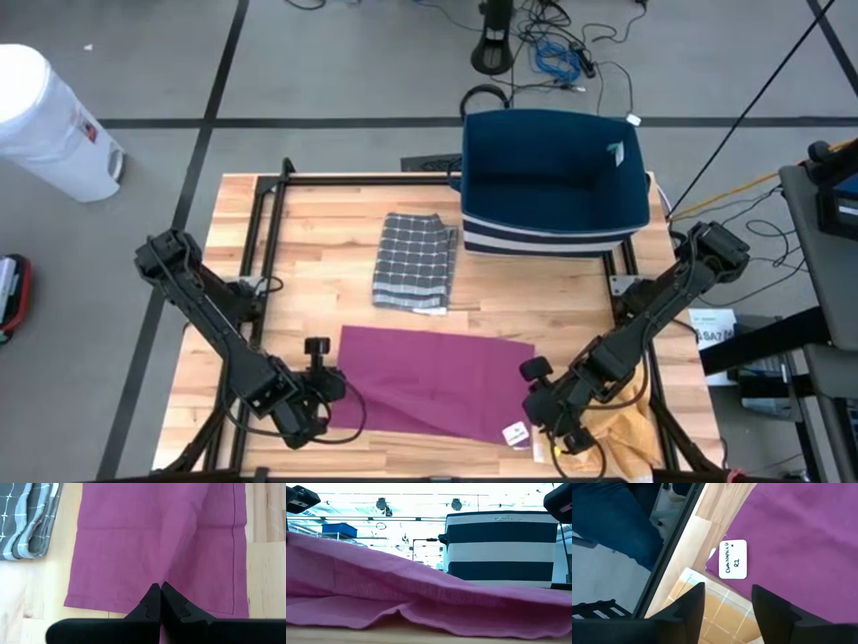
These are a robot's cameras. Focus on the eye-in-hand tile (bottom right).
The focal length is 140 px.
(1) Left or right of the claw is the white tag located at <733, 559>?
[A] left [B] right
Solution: B
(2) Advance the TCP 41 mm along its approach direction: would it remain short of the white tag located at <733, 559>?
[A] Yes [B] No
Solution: A
